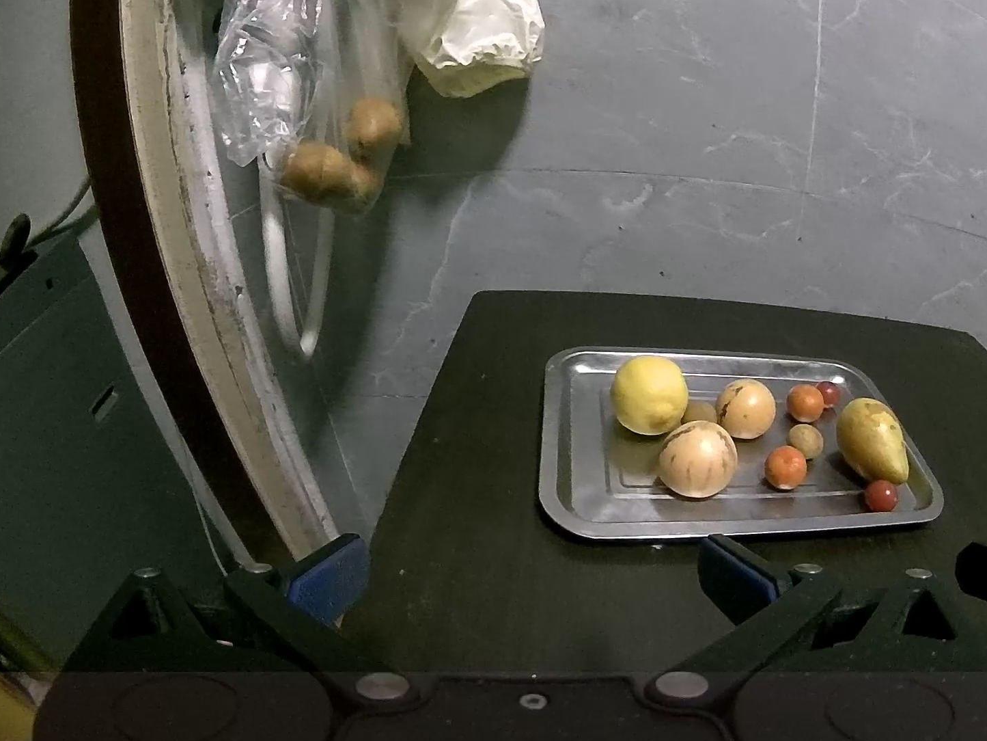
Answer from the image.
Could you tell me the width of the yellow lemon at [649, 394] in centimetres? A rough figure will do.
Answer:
5 cm.
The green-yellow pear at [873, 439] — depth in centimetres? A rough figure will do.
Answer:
28 cm.
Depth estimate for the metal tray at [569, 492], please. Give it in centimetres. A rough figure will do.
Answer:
31 cm.
